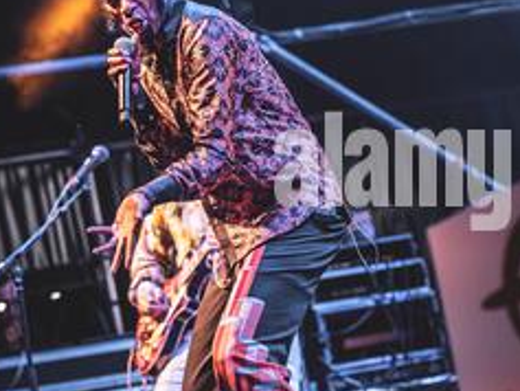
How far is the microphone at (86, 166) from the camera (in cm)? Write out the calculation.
Edge pixels: (107, 147), (63, 191)
True span parallel to the image plane ≈ 24.9 cm
Span in the image = √((107 - 63)² + (191 - 147)²) = 62 px
Focal length ≈ 1810 px
Depth = focal length × true span / span in the image = 1810 × 24.9 / 62 = 726.9 cm
